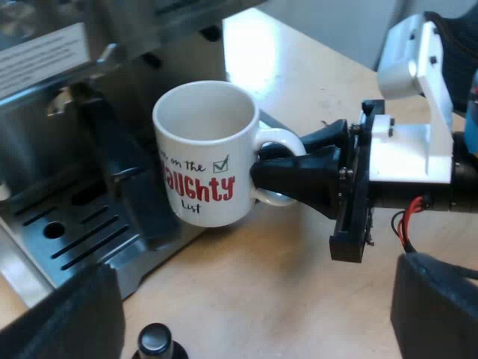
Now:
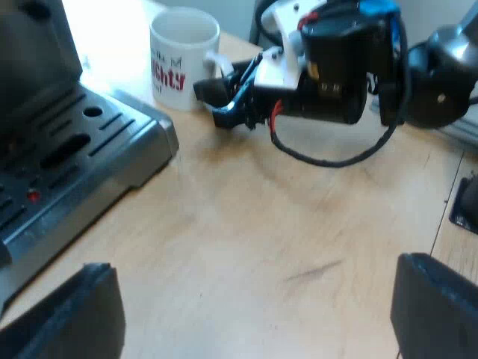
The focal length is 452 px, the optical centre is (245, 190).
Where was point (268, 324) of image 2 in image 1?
[368, 345]
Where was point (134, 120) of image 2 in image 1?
hidden
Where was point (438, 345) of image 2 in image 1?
on the gripper
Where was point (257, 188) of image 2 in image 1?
hidden
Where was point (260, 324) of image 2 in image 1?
[360, 344]
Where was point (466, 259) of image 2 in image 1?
out of view
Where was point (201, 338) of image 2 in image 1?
[302, 343]
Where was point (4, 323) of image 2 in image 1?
[138, 294]
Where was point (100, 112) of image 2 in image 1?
hidden
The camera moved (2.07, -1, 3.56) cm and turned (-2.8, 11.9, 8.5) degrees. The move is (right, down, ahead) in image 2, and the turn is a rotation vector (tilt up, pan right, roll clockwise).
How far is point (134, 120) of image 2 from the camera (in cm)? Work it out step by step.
Match in image 1: hidden, so can't triangulate
Depth by eye ~ 46.0 cm
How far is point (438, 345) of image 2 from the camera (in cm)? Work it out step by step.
Match in image 1: it moves with the camera, so can't triangulate
Depth by eye ~ 9.7 cm
